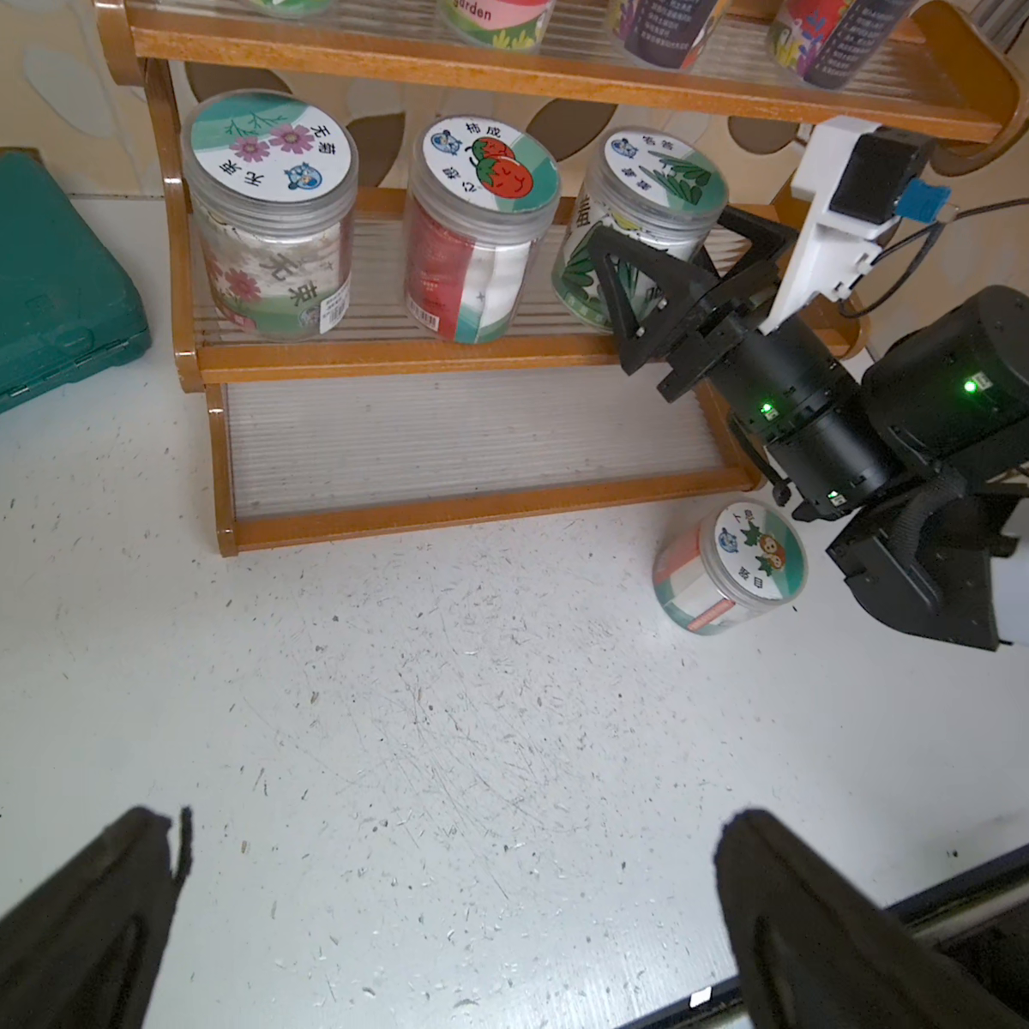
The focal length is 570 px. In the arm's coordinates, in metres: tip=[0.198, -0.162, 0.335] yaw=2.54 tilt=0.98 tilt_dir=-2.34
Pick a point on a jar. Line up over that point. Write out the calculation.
Jar: pixel (267, 147)
Spot straight below the gripper: (332, 839)
Error right in the image ≈ -0.072 m
Error up in the image ≈ 0.278 m
Image right, in the arm's axes = (cos(yaw), sin(yaw)) = (cos(2.54), sin(2.54)) = (-0.824, 0.566)
Image up, in the arm's axes = (-sin(yaw), cos(yaw)) = (-0.566, -0.824)
Move = error right × image right + error up × image up = -0.072 × (-0.824, 0.566) + 0.278 × (-0.566, -0.824) = (-0.098, -0.270) m
New position = tip + move = (0.198, -0.162) + (-0.098, -0.270) = (0.100, -0.432) m
Distance to move = √((-0.098)² + (-0.270)²) = 0.287 m
Lined up before the move (within 0.02 m)? 0.287 ≥ 0.02, so no
